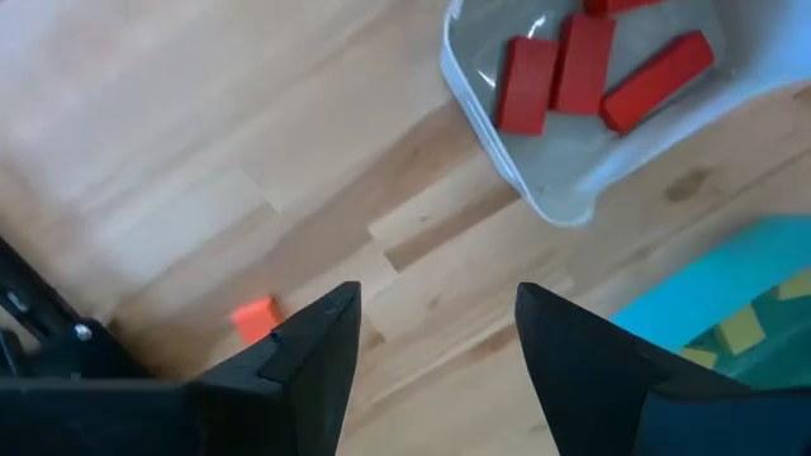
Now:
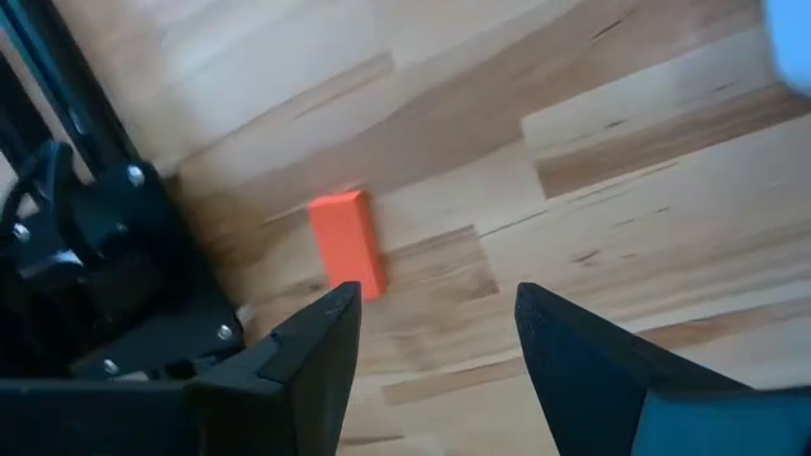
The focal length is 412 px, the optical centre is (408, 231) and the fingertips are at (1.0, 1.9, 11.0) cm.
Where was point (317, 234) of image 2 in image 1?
[242, 336]
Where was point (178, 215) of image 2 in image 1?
[126, 353]
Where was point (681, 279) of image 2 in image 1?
[489, 304]
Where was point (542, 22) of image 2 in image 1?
[366, 167]
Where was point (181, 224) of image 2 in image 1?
[131, 359]
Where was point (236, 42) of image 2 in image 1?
[148, 213]
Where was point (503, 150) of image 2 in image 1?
[362, 249]
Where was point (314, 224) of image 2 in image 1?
[239, 329]
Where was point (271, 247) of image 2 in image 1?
[208, 355]
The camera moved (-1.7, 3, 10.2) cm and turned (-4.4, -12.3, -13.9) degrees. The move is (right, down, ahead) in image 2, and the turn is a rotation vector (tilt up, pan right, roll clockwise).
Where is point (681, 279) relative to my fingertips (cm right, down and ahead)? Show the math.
Match in image 1: (489, 304)
Lens distortion: small
Without the rotation = (489, 304) rotated by (4.4, 12.3, 13.9) degrees = (566, 305)
Disparity in x = 566 - 681 = -115 px
Pixels from centre = 566 - 408 = 158 px
Depth = (focal length * move right - pixels from centre * move ahead) / disparity = (412 * (-1.7) - 158 * 10.2) / (-115) = (-700.4 - 1611.6) / (-115) = -2312 / (-115) = 20.1 cm
Right of the camera ~ 13.5 cm
Down from the camera ~ 2.3 cm
Offset = (right, down, depth) - fingertips = (13.5, 2.3, 20.1) - (1.0, 1.9, 11.0) = (12.5, 0.4, 9.1) cm
If I closed now, would that point be between the fingertips? no
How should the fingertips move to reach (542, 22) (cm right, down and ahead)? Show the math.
Match in image 1: (366, 167)
Lens distortion: small
Without the rotation = (366, 167) rotated by (4.4, 12.3, 13.9) degrees = (475, 136)
Disparity in y = 136 - 22 = 114 px
Pixels from centre = 136 - 231 = -95 px
Depth = (focal length * move down - pixels from centre * move ahead) / disparity = (412 * 3 - (-95) * 10.2) / 114 = (1236 - (-969)) / 114 = 2205 / 114 = 19.3 cm
Right of the camera ~ 6.4 cm
Down from the camera ~ -9.9 cm
Offset = (right, down, depth) - fingertips = (6.4, -9.9, 19.3) - (1.0, 1.9, 11.0) = (5.4, -11.8, 8.3) cm
If I closed now, would that point be between the fingertips? no
